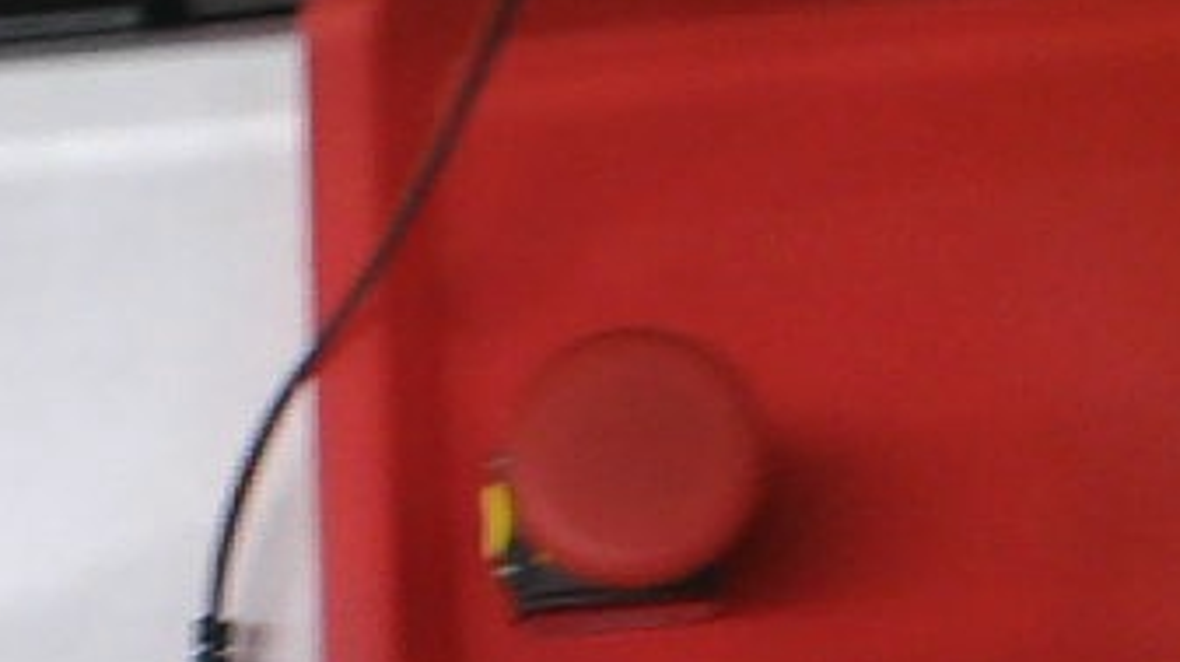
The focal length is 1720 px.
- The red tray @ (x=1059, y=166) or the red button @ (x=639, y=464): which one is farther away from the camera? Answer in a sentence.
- The farther one is the red tray.
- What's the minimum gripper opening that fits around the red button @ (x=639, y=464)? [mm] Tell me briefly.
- Probably around 35 mm.
